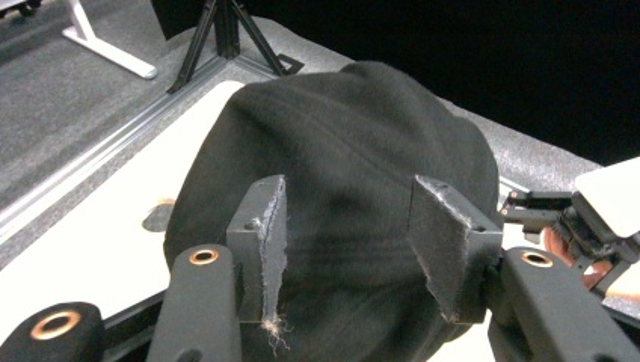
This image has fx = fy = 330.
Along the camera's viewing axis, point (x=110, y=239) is 37.0 cm out.
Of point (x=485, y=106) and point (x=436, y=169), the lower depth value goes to point (x=436, y=169).
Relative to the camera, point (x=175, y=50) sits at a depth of 156.5 cm.
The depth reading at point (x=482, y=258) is 7.4 cm.
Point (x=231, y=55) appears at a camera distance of 154.8 cm.
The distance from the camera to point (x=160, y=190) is 41.3 cm.
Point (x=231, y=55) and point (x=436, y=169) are 158.9 cm apart.
